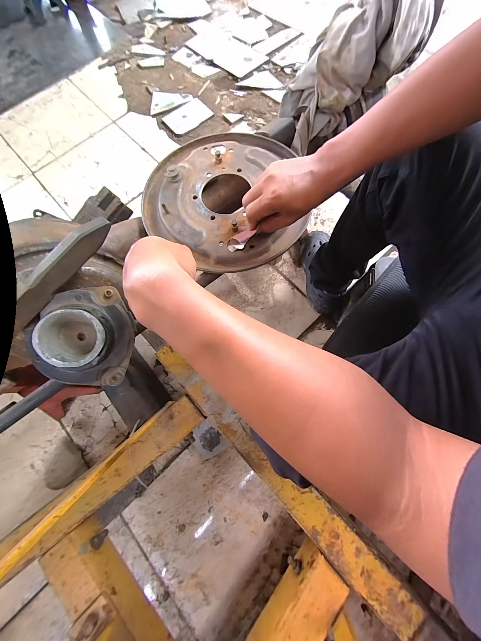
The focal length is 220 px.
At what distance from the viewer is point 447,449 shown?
12.9 centimetres

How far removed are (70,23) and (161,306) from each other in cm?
178.8

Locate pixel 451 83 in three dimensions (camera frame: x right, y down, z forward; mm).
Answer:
(202, -227, 209)

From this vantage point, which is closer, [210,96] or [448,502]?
[448,502]

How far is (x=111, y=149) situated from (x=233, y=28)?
870 millimetres

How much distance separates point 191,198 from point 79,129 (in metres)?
0.918

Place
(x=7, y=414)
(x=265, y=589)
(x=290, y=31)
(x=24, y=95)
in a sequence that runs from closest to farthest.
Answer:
(x=7, y=414) < (x=265, y=589) < (x=24, y=95) < (x=290, y=31)

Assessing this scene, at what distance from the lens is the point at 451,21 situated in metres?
1.000

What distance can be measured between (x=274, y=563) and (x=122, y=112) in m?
1.610

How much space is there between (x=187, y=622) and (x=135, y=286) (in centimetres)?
76.8

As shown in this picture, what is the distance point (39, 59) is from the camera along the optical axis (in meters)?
0.941

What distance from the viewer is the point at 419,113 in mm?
226

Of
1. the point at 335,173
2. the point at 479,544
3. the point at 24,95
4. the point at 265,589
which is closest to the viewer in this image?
the point at 479,544

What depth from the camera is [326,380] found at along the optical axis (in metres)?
0.144

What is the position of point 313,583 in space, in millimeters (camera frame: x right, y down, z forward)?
(129, 464, 384)

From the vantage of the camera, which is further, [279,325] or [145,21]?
[145,21]

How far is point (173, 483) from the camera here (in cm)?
57.5

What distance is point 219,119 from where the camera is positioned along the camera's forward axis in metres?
0.916

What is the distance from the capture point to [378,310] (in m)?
0.459

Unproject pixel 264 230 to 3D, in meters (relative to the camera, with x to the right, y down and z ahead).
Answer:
(0.038, -0.140, 0.337)

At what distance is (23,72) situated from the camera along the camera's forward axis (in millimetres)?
928

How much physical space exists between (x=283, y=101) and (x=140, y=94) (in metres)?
0.812
